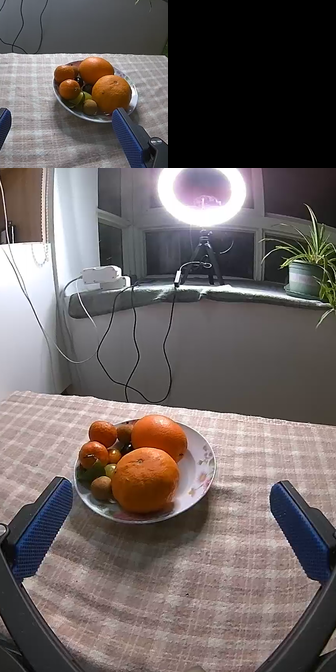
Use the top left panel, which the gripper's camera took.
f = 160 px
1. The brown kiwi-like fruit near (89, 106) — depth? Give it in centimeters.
Roughly 26.4 cm from the viewpoint.
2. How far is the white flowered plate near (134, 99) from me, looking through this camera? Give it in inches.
Close to 12.1 in.
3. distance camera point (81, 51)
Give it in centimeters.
Depth: 79.9 cm.
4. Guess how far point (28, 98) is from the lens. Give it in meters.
The camera is 0.302 m from point (28, 98).
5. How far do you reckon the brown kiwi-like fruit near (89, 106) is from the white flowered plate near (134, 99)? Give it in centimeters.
~10.3 cm
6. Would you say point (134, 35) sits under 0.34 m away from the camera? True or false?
false
